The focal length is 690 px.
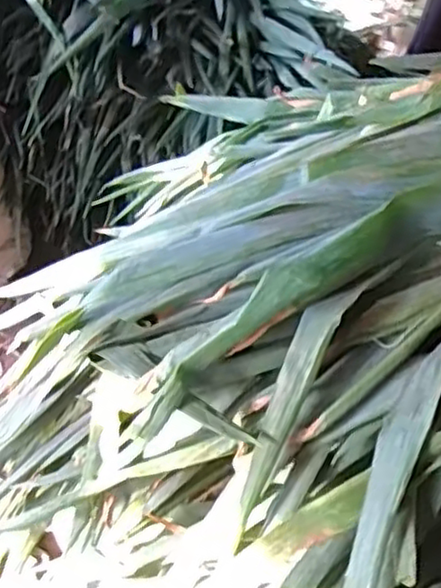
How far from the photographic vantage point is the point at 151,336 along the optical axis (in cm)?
48.8

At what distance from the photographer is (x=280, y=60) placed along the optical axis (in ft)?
4.933

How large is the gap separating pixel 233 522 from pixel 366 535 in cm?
9.1

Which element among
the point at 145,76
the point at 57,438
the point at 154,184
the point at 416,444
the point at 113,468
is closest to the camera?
the point at 416,444

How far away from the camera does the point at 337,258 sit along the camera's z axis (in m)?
0.433

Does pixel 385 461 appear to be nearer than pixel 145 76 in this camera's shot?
Yes

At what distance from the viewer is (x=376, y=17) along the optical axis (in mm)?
2543

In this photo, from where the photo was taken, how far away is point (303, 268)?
1.403 ft

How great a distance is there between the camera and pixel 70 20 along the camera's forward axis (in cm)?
140.2

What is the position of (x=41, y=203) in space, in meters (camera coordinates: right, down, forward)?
(-0.423, -0.215, 1.591)

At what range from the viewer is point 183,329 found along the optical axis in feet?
1.601

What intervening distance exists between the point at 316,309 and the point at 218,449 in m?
0.127

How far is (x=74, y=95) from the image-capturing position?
142.2cm

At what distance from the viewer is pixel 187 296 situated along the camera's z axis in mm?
485

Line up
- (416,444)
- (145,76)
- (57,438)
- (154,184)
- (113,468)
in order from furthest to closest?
(145,76), (154,184), (57,438), (113,468), (416,444)

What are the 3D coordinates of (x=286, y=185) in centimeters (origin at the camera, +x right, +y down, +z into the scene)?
(4.7, -7.9, 51.3)

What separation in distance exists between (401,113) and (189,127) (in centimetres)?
100.4

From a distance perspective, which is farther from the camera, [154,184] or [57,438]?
[154,184]

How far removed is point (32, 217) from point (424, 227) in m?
1.251

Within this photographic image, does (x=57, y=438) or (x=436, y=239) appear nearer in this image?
(x=436, y=239)

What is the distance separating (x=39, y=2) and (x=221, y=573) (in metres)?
1.219

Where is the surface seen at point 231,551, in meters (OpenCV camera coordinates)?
(0.007, 0.180, 0.480)

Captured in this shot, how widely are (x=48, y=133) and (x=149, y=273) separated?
1074mm
